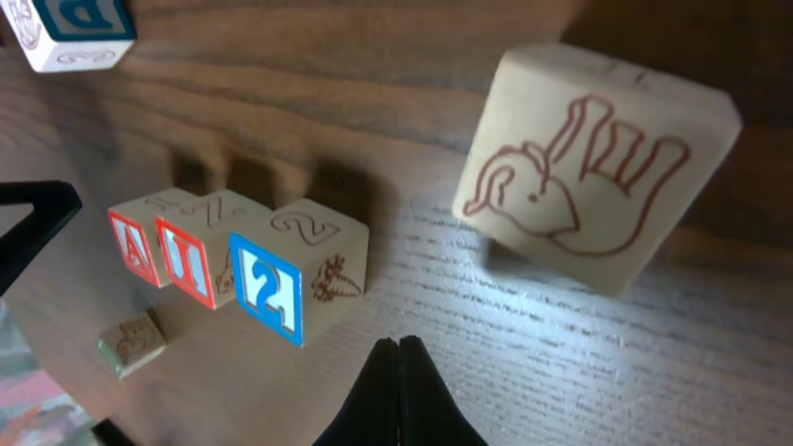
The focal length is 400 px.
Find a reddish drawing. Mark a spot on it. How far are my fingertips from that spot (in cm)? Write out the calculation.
Where the fingertips would meet: pixel (391, 368), depth ≈ 9.5 cm
Reddish drawing: pixel (574, 190), depth ≈ 5.8 cm
Forward = object depth − fingertip depth = 5.8 − 9.5 = -3.7 cm
Right of the fingertips ≈ 2.6 cm
Down from the fingertips ≈ -3.9 cm
Total distance = √(forward² + right² + down²) = √((-3.7)² + 2.6² + (-3.9)²) = 6.0 cm
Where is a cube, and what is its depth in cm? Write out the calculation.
Position in the image: (133, 214)
Edges: (131, 270), (156, 193)
Size in pixels = √((156 − 131)² + (270 − 193)²) = 81 px
Physical size ≈ 3.5 cm
Depth = focal length × physical size ÷ size in pixels = 400 × 3.5 ÷ 81 = 17.3 cm
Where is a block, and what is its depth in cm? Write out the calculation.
Position in the image: (604, 140)
Edges: (477, 130), (691, 202)
Size in pixels = √((691 − 477)² + (202 − 130)²) = 226 px
Physical size ≈ 3.0 cm
Depth = focal length × physical size ÷ size in pixels = 400 × 3.0 ÷ 226 = 5.3 cm
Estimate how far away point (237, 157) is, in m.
0.15
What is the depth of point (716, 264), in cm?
7.7
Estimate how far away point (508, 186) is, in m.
0.06
